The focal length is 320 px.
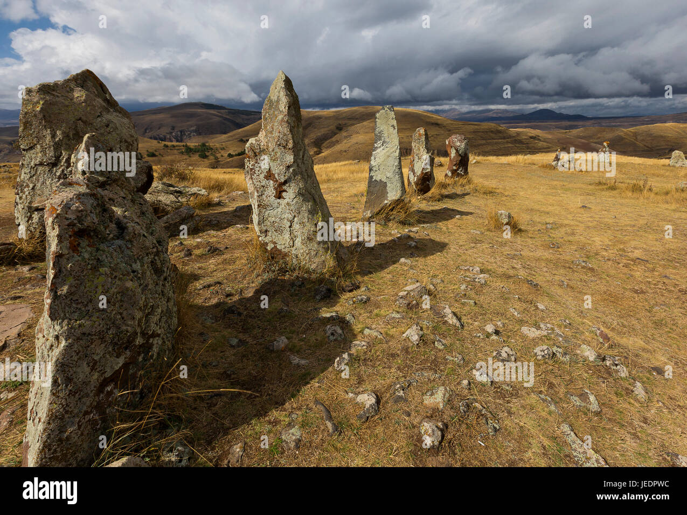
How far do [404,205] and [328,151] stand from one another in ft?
248

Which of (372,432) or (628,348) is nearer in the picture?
(372,432)

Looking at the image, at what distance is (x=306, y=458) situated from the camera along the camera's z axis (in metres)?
2.34

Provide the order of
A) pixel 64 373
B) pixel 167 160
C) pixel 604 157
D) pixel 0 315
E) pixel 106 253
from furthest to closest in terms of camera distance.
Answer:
pixel 167 160 → pixel 604 157 → pixel 0 315 → pixel 106 253 → pixel 64 373

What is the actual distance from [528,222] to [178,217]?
9.12 metres

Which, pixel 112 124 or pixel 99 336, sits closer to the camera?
pixel 99 336

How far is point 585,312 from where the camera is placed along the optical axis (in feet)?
14.9

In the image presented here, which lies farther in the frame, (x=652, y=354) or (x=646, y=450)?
(x=652, y=354)

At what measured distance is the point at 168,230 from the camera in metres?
6.75

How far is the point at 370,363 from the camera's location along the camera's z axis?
10.8 feet

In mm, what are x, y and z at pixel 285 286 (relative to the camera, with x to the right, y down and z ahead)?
(-878, 443, 4769)

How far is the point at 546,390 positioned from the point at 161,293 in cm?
378

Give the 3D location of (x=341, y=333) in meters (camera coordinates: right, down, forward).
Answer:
(-0.02, 0.90, 3.77)

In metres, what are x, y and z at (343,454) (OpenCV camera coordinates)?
(0.00, 1.49, 2.38)

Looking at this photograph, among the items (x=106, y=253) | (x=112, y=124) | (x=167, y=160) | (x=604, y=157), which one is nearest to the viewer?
(x=106, y=253)

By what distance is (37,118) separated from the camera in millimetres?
5608

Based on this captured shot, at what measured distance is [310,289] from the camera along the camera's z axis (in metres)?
4.76

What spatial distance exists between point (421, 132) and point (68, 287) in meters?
11.1

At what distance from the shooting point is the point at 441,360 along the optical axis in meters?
3.32

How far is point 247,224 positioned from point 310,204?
3.07 metres

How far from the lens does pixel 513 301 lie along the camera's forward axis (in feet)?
14.8

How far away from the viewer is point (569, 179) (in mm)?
16161

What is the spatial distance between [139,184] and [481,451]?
526 cm
